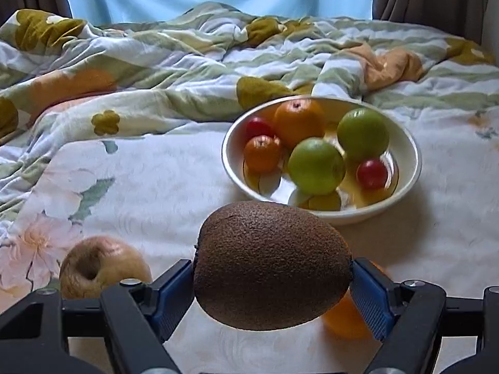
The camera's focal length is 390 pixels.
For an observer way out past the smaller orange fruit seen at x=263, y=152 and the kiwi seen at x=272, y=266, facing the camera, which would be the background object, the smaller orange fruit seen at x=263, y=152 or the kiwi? the kiwi
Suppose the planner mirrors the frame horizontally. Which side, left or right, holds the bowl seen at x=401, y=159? left
